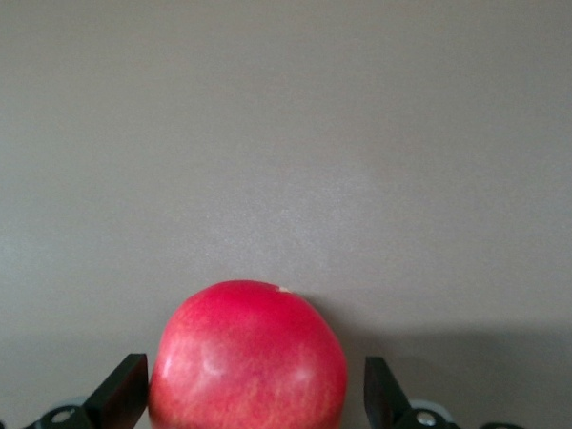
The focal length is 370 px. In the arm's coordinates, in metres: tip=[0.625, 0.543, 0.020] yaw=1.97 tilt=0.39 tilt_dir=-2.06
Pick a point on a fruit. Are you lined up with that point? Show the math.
Fruit: pixel (248, 367)
Going straight down, the gripper lands at: (259, 364)
Offset right in the picture ≈ 0.012 m, ignoring height (the point only appears left of the landing spot because of the viewpoint)
Offset up in the picture ≈ 0.008 m
Picture right, in the arm's axes = (cos(yaw), sin(yaw)) = (cos(1.97), sin(1.97)) = (-0.389, 0.921)
Picture up, in the arm's axes = (-sin(yaw), cos(yaw)) = (-0.921, -0.389)
Move = offset right × picture right + offset up × picture up = 0.012 × (-0.389, 0.921) + 0.008 × (-0.921, -0.389) = (-0.012, 0.008) m
Target = tip + move = (0.625, 0.543) + (-0.012, 0.008) = (0.613, 0.551) m
Length of the move = √((-0.012)² + 0.008²) = 0.014 m
Lined up (within 0.02 m)? 0.014 < 0.02, so yes
